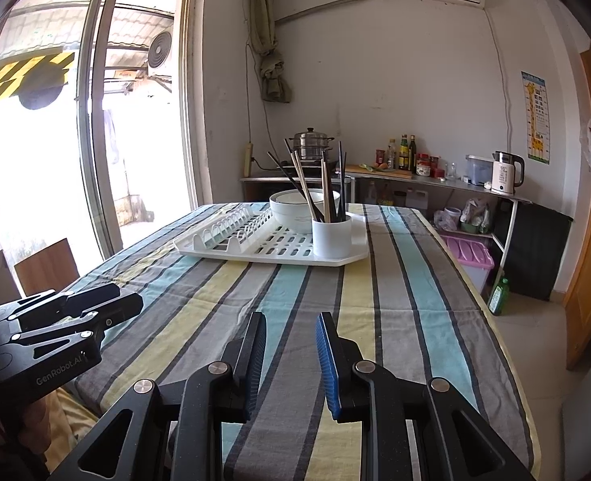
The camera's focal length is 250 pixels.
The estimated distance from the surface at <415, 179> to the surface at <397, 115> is 61 centimeters.
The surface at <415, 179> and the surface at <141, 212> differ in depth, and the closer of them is the surface at <415, 179>.
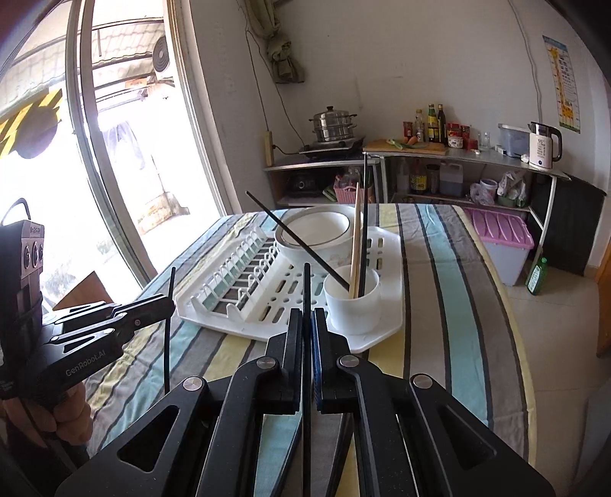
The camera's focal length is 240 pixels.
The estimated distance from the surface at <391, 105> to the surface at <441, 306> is 148 centimeters.
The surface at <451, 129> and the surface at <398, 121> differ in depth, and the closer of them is the surface at <451, 129>.
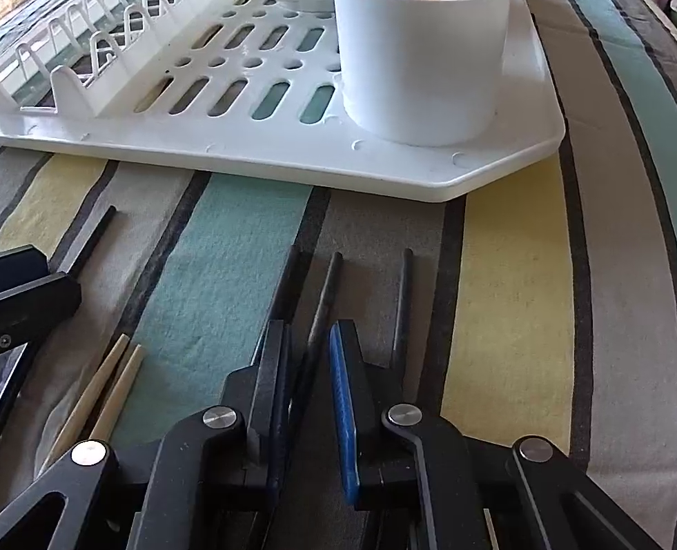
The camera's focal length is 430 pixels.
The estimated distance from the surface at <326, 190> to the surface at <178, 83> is 11 centimeters.
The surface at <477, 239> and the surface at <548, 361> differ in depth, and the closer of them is the surface at <548, 361>.
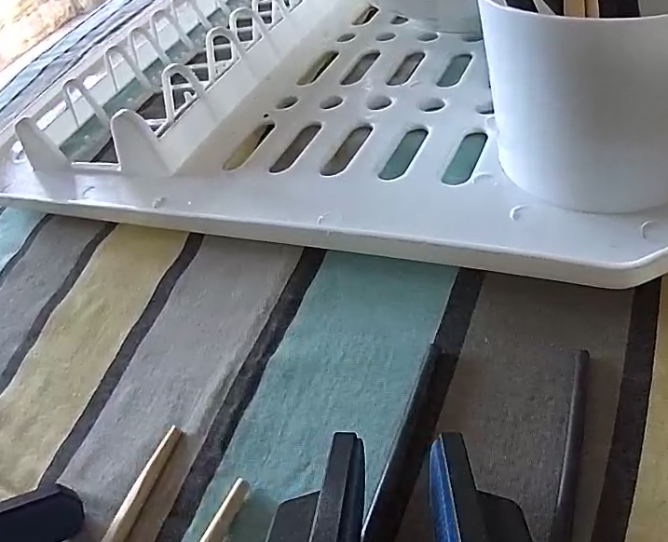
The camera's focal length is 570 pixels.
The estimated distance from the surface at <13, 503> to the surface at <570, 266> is 16 centimeters.
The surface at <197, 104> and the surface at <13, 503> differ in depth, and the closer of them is the surface at <13, 503>.
